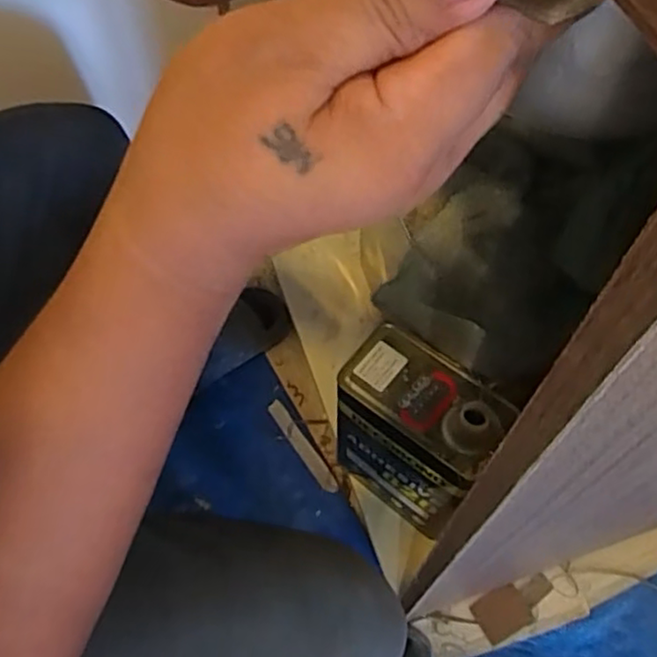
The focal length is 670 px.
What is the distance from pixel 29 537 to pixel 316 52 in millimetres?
190

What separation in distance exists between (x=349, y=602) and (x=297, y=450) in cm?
57.3

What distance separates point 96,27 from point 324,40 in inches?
27.79

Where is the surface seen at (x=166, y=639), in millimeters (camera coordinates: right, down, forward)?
(-83, 160, 344)

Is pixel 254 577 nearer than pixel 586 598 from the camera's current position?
Yes

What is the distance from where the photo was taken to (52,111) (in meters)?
0.59

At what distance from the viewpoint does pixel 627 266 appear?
0.597 feet

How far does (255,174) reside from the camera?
6.70 inches

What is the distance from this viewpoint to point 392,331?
2.186 feet

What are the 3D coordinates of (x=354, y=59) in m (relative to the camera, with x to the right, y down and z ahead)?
(0.006, -0.066, 0.165)

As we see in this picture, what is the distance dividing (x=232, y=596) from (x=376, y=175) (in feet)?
0.91

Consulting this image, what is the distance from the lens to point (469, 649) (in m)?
0.84

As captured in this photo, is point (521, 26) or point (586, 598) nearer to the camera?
point (521, 26)

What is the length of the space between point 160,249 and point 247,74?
0.194 feet

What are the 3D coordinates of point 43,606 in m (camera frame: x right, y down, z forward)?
(-0.105, 0.102, 0.246)

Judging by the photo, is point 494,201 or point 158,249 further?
point 494,201

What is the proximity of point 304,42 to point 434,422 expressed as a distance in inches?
19.72

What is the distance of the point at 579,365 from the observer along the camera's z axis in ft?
0.72

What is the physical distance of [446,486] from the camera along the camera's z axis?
0.64m

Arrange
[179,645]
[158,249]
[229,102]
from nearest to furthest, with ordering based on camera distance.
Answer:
[229,102]
[158,249]
[179,645]

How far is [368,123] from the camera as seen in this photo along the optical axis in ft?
0.55

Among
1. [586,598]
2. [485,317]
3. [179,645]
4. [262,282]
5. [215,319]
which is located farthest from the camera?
[262,282]

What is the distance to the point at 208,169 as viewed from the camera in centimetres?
17.6
